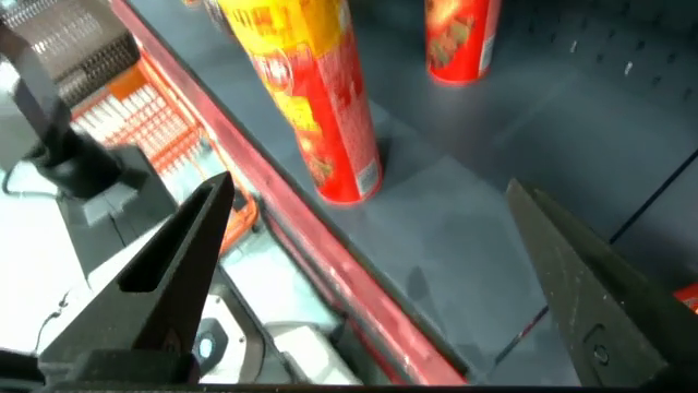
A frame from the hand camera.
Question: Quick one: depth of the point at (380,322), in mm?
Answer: 291

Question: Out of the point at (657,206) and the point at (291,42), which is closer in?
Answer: point at (291,42)

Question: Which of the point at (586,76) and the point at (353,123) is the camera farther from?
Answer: point at (586,76)

